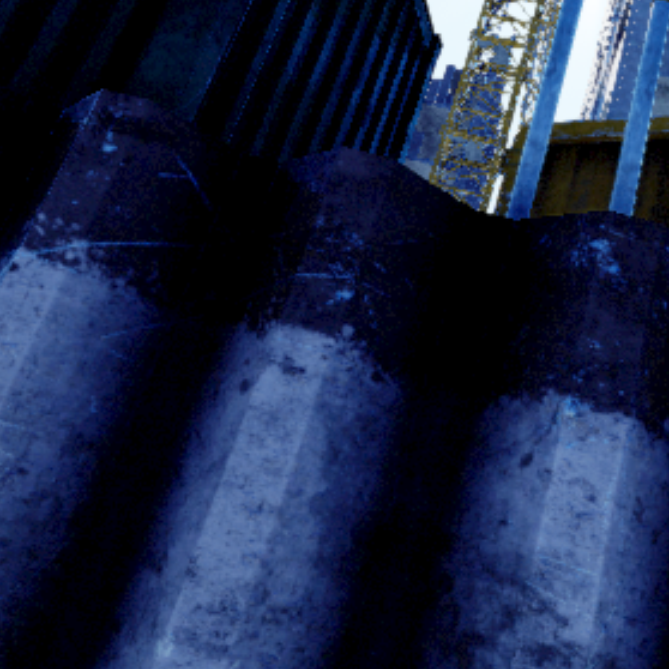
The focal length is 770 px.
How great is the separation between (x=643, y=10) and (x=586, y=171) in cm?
1820

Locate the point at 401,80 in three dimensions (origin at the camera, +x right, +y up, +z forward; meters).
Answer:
(0.46, 1.73, 4.96)

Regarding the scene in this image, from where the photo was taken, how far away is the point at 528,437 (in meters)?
1.28

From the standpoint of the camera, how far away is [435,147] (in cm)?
5112

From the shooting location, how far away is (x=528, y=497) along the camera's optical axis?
4.08ft

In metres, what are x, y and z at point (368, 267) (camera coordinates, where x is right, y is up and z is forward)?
(0.07, 0.13, 1.37)

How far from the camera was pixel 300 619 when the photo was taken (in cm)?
130

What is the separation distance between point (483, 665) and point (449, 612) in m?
0.10

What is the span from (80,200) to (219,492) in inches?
23.6

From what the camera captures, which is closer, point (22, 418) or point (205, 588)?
point (205, 588)

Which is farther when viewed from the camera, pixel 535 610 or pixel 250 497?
pixel 250 497

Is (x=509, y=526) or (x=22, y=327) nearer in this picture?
(x=509, y=526)

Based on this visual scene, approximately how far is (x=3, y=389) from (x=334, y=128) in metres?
3.04

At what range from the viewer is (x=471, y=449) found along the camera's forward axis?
137cm

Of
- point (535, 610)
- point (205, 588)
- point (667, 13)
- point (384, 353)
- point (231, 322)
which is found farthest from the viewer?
point (667, 13)

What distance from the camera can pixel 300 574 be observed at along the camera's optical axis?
4.26 feet

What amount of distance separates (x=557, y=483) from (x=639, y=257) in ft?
1.35

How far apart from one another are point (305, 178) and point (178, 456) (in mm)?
553

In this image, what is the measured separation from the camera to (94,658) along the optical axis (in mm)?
1382

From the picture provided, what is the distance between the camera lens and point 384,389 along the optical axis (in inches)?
54.6

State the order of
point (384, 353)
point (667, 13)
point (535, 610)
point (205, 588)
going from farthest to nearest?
1. point (667, 13)
2. point (384, 353)
3. point (205, 588)
4. point (535, 610)

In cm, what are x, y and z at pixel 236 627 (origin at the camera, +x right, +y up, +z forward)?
(-13, -42, 124)

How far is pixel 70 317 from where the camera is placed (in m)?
1.44
